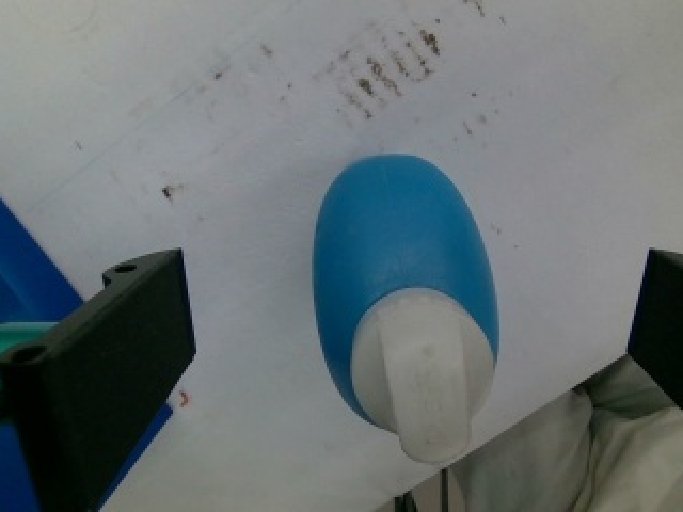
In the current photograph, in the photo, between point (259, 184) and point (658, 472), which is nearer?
point (259, 184)

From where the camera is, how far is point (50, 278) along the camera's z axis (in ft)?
0.94

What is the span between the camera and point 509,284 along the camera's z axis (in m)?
0.29

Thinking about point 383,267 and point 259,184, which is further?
point 259,184

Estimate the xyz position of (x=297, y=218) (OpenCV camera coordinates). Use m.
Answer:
(-0.026, -0.023, 0.287)

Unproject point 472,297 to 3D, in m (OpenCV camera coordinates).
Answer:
(0.035, 0.011, 0.120)

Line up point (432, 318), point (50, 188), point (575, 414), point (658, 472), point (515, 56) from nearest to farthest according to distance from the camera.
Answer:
point (432, 318), point (515, 56), point (50, 188), point (658, 472), point (575, 414)

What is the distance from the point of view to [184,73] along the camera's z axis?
273 millimetres

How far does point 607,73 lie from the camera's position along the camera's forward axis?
26.5 cm

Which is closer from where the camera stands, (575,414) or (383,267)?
(383,267)

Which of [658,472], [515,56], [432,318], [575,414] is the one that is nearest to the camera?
[432,318]

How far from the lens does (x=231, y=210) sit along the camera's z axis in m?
0.29

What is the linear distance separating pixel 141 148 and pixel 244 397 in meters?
0.17

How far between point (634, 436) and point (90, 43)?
1.744 ft

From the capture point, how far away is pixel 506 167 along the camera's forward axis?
277 millimetres

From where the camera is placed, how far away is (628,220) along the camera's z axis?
28.1cm

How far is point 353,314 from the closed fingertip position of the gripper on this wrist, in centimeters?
1.8

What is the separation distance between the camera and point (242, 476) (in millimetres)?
323

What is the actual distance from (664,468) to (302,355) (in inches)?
13.67

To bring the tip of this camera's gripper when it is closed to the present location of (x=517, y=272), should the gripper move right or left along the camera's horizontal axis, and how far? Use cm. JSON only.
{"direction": "right", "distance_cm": 9.5}

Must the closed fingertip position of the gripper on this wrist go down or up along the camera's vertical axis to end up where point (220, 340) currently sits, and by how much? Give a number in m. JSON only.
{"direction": "down", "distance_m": 0.048}

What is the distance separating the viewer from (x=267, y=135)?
27.8 cm

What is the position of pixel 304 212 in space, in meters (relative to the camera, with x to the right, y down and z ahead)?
(-0.022, -0.027, 0.286)

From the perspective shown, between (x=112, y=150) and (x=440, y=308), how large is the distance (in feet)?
0.82

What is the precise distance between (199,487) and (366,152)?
0.26 meters

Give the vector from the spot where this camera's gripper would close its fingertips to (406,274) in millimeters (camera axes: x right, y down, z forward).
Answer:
(0, -2, 5)

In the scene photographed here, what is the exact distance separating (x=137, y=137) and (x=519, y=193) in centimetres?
23.3
